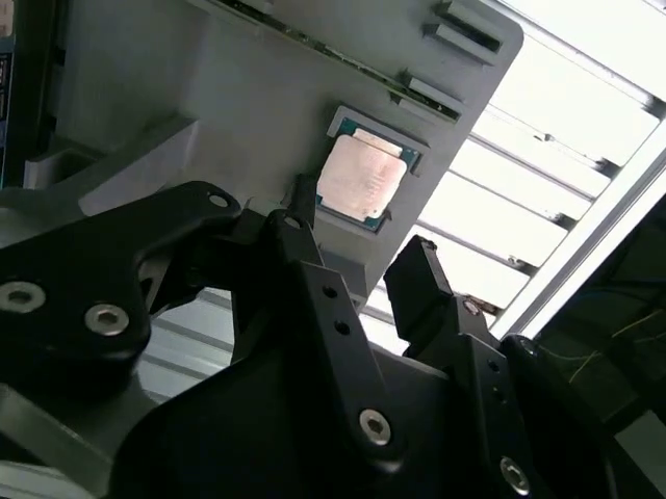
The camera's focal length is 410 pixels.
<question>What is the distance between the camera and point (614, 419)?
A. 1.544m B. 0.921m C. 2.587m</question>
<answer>A</answer>
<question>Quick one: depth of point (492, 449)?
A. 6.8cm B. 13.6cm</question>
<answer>A</answer>
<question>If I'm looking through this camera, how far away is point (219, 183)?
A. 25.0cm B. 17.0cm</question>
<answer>A</answer>
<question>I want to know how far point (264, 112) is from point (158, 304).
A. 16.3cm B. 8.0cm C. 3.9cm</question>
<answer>A</answer>
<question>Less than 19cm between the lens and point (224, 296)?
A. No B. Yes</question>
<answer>A</answer>
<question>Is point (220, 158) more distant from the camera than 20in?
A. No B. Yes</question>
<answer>A</answer>
